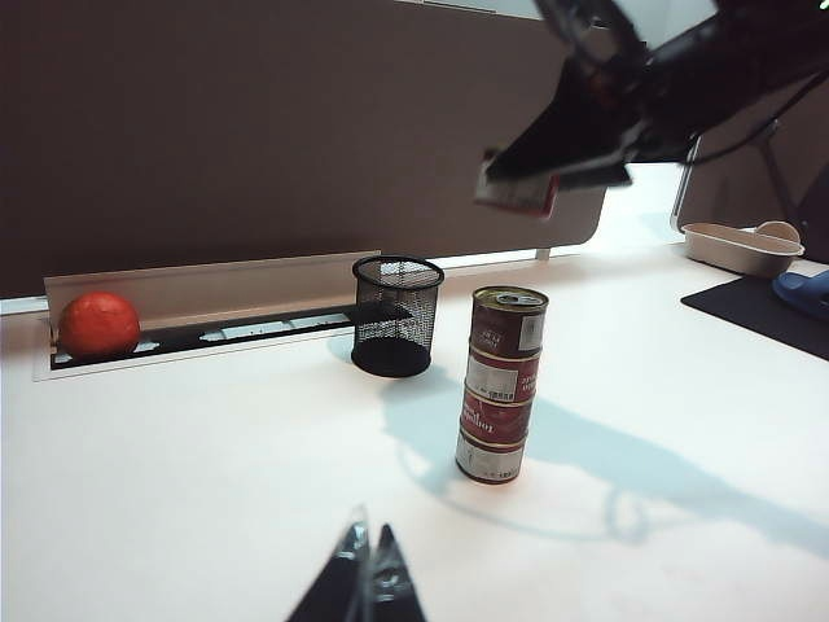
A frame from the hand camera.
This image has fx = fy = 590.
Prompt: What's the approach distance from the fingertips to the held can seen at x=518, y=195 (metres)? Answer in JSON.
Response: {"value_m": 0.300}

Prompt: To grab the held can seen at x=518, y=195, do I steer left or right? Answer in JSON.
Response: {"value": "right"}

